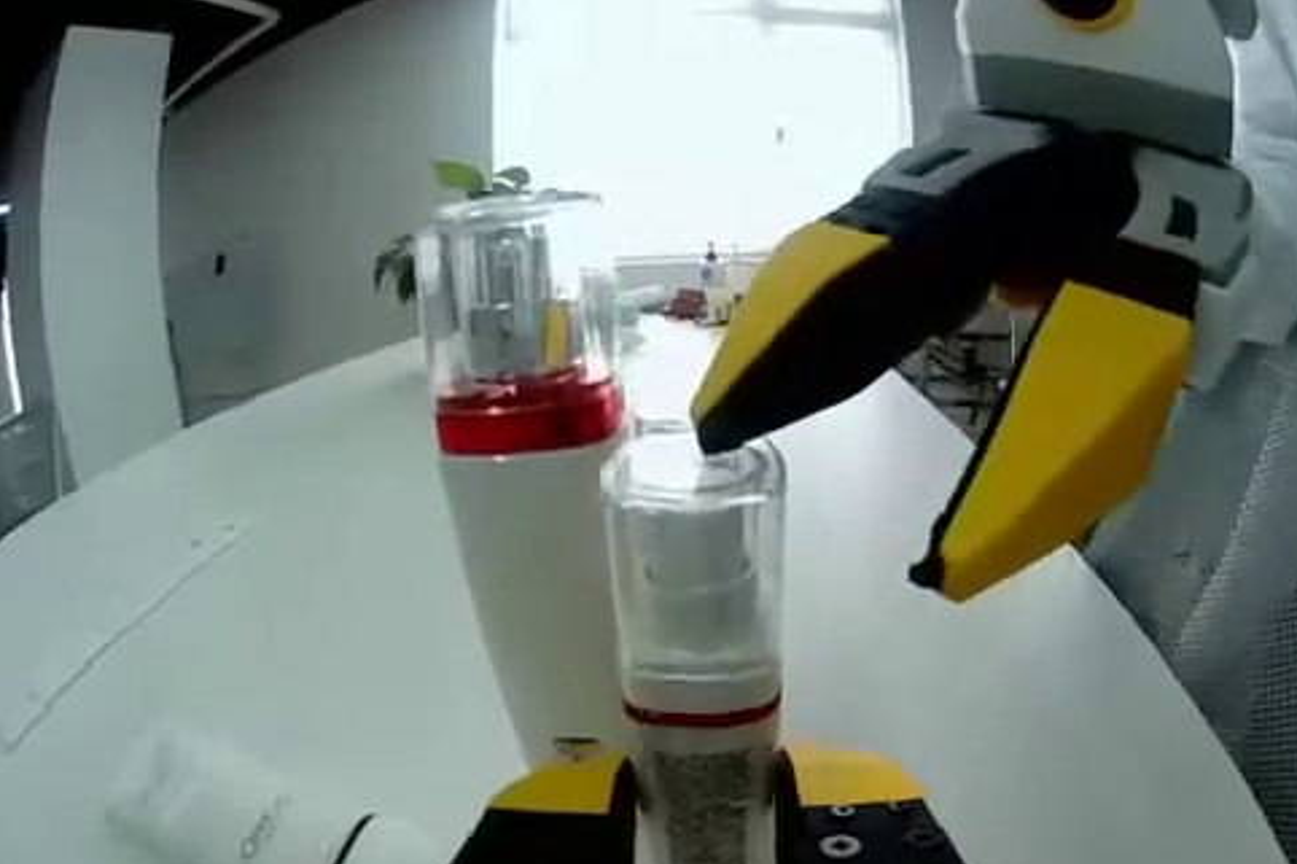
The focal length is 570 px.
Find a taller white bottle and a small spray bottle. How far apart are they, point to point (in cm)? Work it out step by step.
Taller white bottle: at (515, 270), depth ≈ 9.5 cm
Small spray bottle: at (695, 520), depth ≈ 7.7 cm
Offset in the image plane ≈ 5.5 cm
Depth offset = 9.5 - 7.7 = 1.8 cm
Total distance = √(offset in the image plane² + depth offset²) = √(5.5² + 1.8²) = 5.8 cm
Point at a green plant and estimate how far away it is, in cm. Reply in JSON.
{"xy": [396, 265], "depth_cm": 76.3}
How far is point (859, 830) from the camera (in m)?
0.073
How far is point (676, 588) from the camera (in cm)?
8.1
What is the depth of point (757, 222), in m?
2.148
